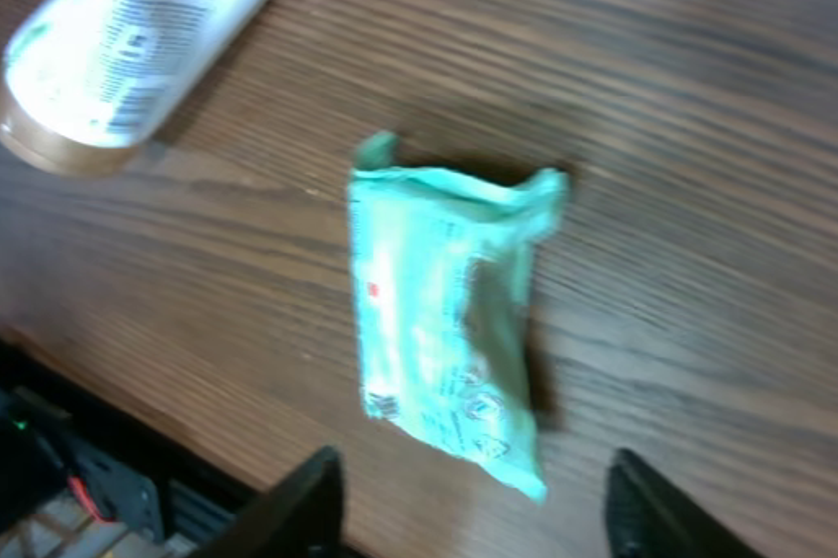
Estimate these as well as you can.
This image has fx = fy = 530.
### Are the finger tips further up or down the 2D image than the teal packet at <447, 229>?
down

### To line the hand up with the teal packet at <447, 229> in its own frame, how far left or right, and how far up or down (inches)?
left by 0.3, then up by 0.9

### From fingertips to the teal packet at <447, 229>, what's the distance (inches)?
3.0

